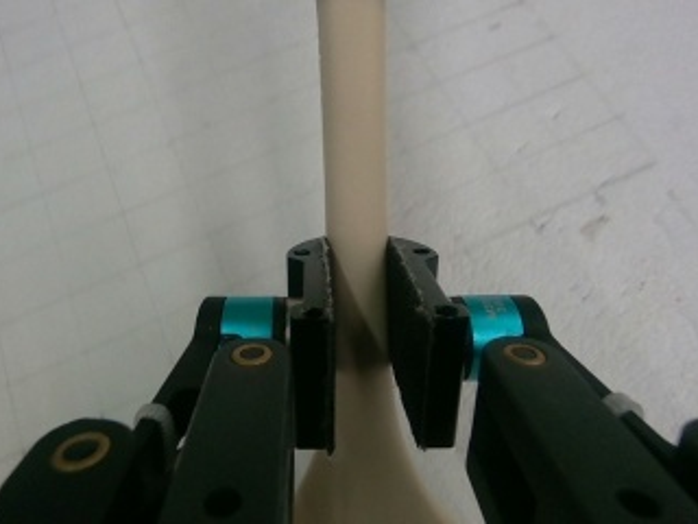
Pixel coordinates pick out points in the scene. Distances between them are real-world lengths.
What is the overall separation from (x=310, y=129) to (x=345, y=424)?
104 millimetres

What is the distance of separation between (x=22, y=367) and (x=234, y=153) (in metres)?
0.094

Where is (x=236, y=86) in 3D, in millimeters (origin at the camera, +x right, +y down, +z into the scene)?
(-41, -64, 170)

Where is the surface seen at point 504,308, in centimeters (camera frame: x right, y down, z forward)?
(2.5, 0.8, 8.0)

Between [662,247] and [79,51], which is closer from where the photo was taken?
[662,247]

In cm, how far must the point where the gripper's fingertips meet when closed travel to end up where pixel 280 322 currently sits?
3.6

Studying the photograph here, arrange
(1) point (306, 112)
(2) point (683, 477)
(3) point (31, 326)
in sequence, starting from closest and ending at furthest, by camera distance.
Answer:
(2) point (683, 477), (3) point (31, 326), (1) point (306, 112)

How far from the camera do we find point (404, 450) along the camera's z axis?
10.6 cm

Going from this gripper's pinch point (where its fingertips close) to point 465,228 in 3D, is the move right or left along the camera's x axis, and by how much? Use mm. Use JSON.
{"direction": "right", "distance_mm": 37}

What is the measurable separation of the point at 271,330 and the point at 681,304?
13.0 cm

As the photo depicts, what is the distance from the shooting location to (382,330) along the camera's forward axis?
101 millimetres

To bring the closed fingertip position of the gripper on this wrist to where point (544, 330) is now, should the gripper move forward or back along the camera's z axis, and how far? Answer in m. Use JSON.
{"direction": "back", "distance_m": 0.035}

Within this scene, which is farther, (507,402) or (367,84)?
(367,84)

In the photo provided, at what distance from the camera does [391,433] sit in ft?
0.334

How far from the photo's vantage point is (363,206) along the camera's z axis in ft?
0.306

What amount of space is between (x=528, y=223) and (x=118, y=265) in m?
0.131

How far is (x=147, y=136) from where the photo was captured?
16.2 cm

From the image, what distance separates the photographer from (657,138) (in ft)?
0.546

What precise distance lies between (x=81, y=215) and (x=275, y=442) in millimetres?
134

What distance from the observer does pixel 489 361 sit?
0.224 feet

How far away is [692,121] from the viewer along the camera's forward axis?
16.9 cm

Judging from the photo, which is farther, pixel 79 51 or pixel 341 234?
pixel 79 51

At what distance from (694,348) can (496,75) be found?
0.350 ft

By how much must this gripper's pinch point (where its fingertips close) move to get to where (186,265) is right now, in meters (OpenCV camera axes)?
(-0.051, -0.005, 0.034)

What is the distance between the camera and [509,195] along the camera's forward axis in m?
0.158

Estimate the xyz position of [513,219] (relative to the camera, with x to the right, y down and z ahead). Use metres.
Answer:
(0.052, -0.014, 0.155)

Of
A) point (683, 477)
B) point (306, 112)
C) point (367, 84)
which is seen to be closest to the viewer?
point (683, 477)
